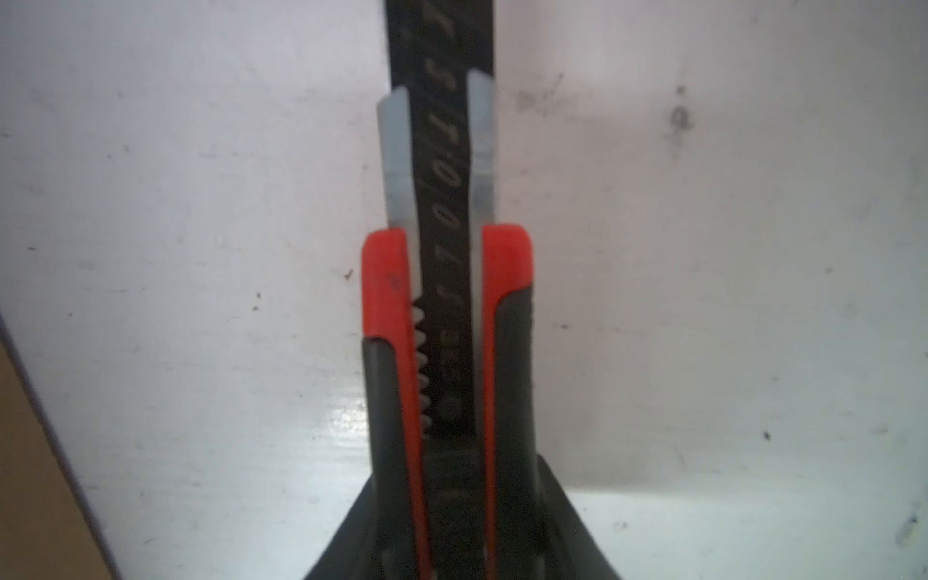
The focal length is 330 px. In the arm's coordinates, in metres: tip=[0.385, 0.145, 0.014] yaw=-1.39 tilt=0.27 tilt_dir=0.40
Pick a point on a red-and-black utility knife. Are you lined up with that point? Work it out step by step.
Red-and-black utility knife: at (485, 492)
Going straight down, the gripper lands at: (459, 465)
Offset right in the image ≈ 0.006 m
Offset up in the image ≈ 0.017 m, after correcting for the viewing angle (in raw pixels, the point is below the landing spot)
Image right, in the arm's axes = (cos(yaw), sin(yaw)) = (cos(-1.39), sin(-1.39)) = (0.180, -0.984)
Image up, in the arm's axes = (-sin(yaw), cos(yaw)) = (0.984, 0.180)
Move = offset right · image right + offset up · image up = 0.006 · (0.180, -0.984) + 0.017 · (0.984, 0.180) = (0.018, -0.003) m
Target = tip + move = (0.385, 0.145) + (0.018, -0.003) = (0.403, 0.142) m
Distance to move = √(0.018² + (-0.003)²) = 0.018 m
Lined up (within 0.02 m)? 0.018 < 0.02, so yes
